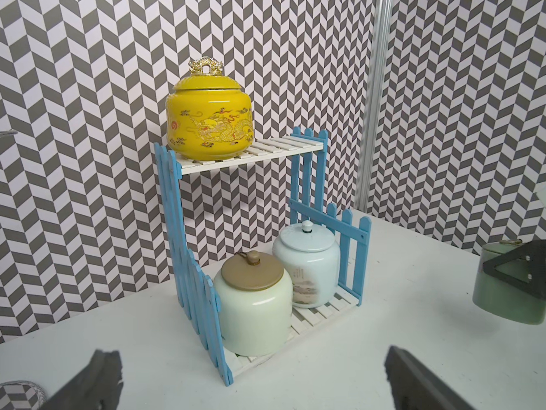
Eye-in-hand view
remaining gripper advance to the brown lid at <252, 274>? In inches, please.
10.5

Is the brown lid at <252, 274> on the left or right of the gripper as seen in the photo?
right

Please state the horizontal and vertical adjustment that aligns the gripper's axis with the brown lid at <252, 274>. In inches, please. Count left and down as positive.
[-0.8, +7.7]

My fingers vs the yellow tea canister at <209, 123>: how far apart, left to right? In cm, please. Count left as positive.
+4.0

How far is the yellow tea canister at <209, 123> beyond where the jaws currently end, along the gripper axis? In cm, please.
31.4

